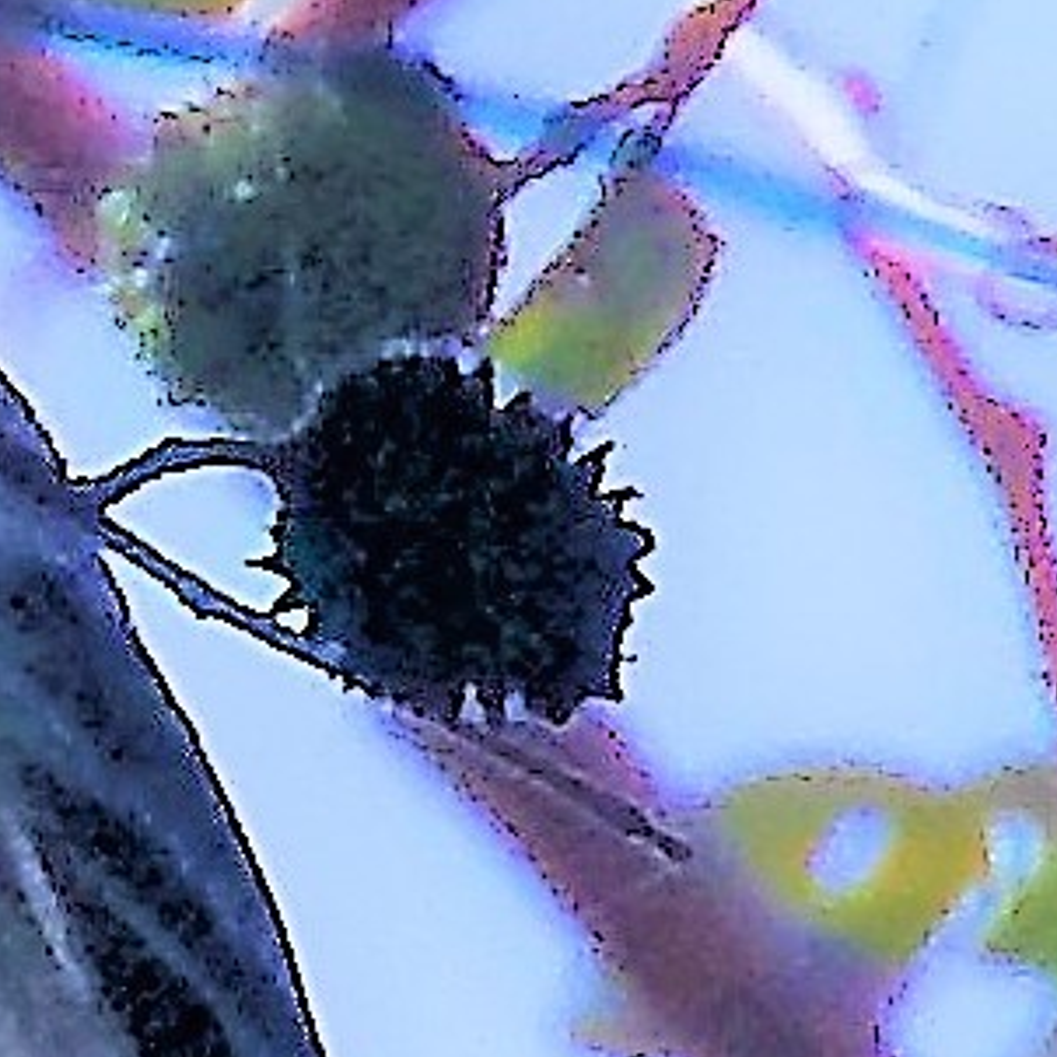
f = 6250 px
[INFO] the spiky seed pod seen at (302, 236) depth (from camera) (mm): 304
